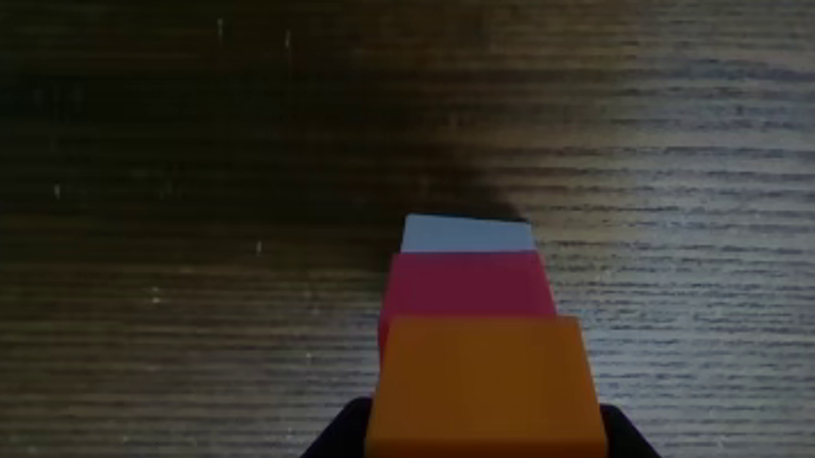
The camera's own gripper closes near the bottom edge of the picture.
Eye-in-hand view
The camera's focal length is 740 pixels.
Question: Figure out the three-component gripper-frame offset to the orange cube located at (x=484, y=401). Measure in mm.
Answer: Right: 1 millimeter, up: 16 millimeters, back: 8 millimeters

